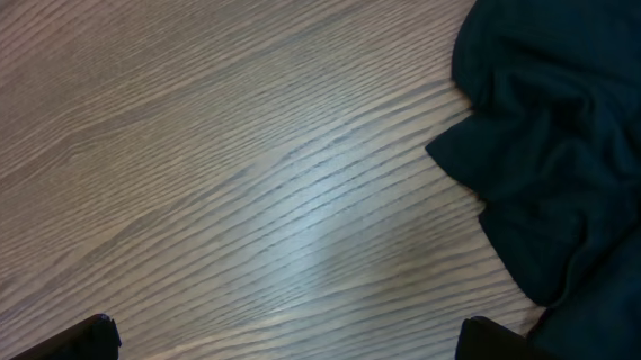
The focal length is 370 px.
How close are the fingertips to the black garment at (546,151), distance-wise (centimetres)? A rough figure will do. 24cm
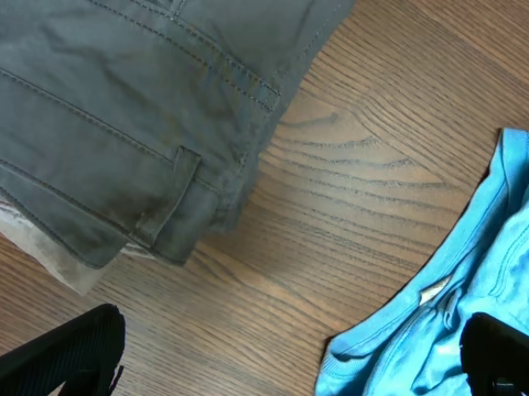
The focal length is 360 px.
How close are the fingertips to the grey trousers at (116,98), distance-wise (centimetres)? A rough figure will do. 12cm
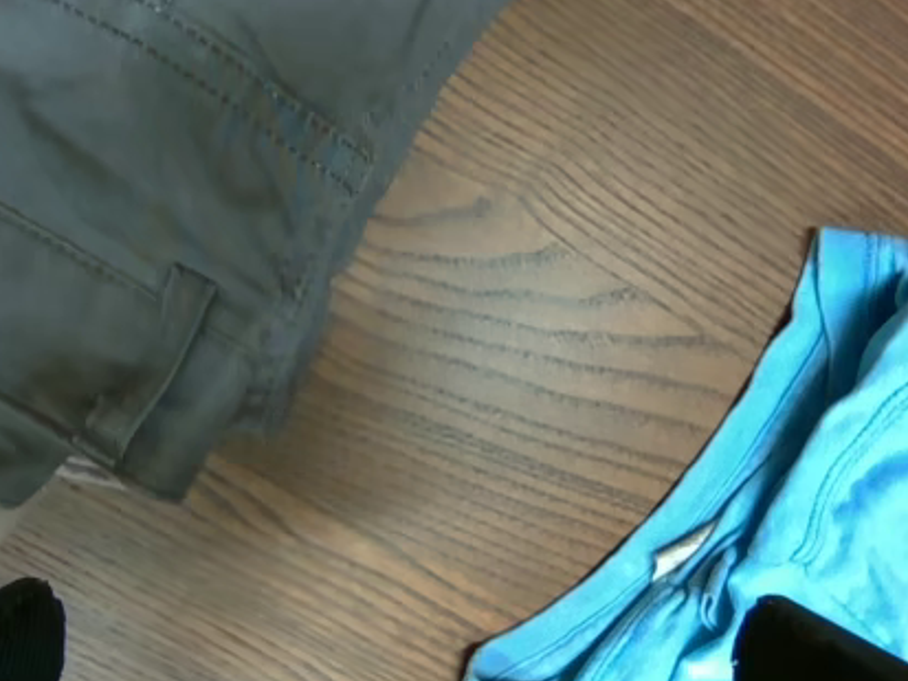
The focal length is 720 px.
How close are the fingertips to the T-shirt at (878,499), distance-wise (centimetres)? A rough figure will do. 24cm
